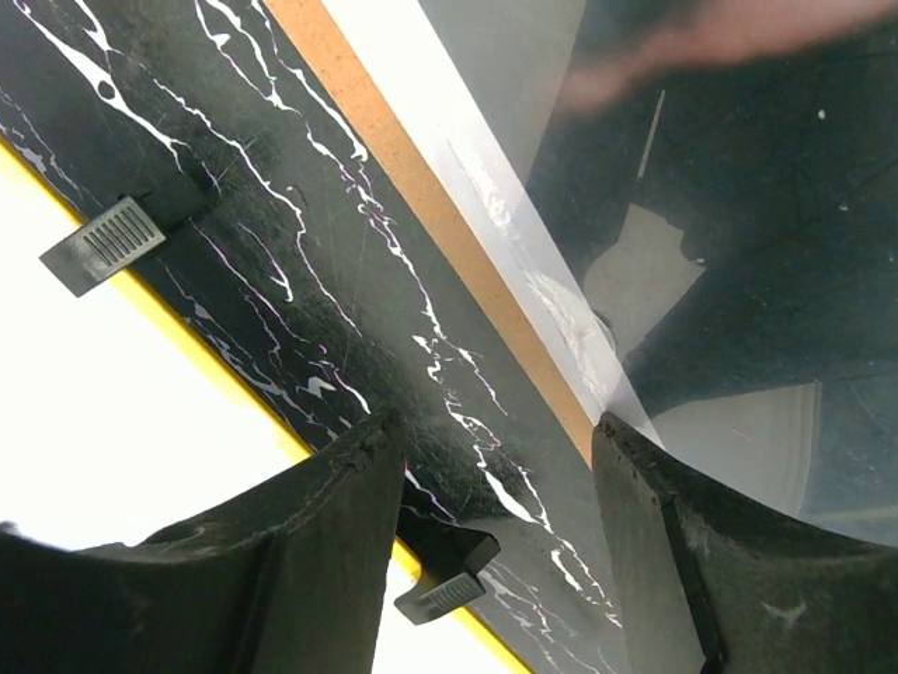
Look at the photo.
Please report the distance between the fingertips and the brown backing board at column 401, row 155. Around 6.5 centimetres
